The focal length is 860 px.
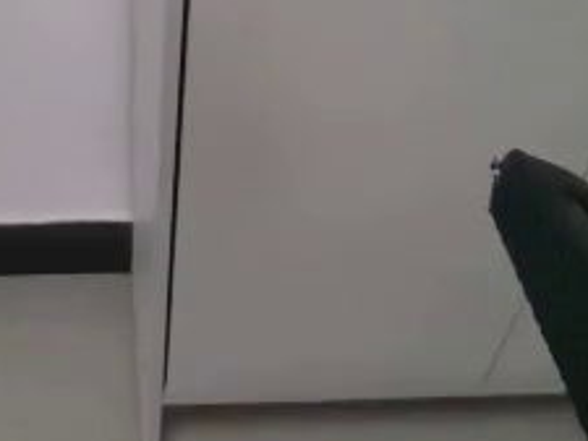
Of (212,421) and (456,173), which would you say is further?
(212,421)

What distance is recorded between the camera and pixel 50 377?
0.85 meters

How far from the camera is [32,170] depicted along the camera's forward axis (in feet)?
2.81

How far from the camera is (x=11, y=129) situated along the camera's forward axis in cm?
81.7

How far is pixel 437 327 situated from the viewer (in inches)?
27.31

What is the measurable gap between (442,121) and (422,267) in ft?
0.42

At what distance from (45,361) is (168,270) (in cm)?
34.8

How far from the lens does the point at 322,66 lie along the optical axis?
499 millimetres

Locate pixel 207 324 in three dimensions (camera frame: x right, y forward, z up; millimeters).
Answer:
(-66, 634, -78)

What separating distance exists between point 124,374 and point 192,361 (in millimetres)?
240

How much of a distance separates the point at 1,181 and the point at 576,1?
582mm

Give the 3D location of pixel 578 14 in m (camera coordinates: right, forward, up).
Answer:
(0.154, 0.516, 0.115)

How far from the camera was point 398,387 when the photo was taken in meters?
0.74

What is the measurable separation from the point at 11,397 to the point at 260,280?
1.204ft

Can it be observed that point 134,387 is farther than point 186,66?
Yes

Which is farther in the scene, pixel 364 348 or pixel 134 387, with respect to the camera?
pixel 134 387

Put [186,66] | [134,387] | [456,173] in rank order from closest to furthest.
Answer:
[186,66] < [456,173] < [134,387]

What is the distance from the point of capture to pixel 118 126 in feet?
2.76

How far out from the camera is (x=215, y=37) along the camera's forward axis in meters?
0.47

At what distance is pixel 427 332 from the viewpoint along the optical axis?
0.69 meters

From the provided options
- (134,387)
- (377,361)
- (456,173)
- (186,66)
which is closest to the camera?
(186,66)

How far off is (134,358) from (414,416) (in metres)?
0.29

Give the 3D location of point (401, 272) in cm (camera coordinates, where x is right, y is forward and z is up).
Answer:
(7.1, 63.8, -3.8)
